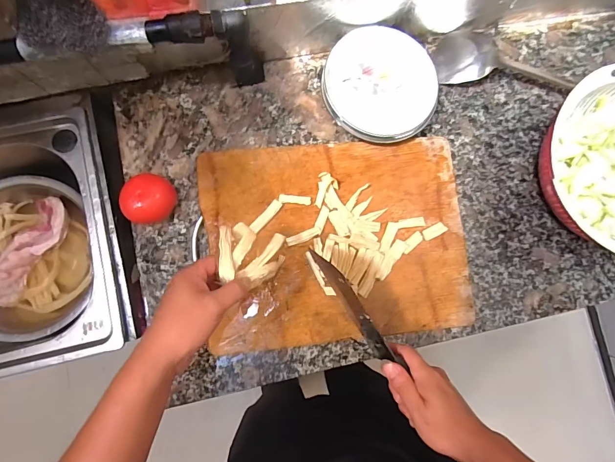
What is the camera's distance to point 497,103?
0.605m

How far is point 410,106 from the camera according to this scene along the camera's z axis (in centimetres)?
53.9

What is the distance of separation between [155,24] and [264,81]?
182 mm

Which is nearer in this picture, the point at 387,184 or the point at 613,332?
the point at 387,184

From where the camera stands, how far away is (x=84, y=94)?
0.558m

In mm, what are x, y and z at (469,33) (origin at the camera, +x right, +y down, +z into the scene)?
(273, -333, 602)

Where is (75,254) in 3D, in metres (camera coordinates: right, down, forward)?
(-0.434, 0.044, 0.669)

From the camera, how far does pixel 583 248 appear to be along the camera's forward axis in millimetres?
578

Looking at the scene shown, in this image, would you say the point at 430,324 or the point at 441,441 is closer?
the point at 441,441

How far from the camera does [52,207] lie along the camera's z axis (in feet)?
2.105

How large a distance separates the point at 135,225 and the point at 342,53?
0.404m

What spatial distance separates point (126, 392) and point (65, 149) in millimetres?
424

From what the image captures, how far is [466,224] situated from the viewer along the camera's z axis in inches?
22.50

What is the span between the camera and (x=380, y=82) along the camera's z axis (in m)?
0.557

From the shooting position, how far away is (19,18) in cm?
40.1

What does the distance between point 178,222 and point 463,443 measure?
451 millimetres

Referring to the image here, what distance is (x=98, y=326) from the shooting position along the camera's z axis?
1.725ft

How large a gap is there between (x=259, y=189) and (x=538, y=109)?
19.23 inches

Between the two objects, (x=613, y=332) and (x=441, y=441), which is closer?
(x=441, y=441)

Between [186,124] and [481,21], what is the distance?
1.668 ft

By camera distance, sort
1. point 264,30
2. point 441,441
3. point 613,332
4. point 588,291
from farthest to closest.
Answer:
point 613,332 → point 588,291 → point 264,30 → point 441,441

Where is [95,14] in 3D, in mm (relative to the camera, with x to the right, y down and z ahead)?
(-243, -248, 411)

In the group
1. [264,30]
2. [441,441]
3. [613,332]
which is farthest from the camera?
[613,332]
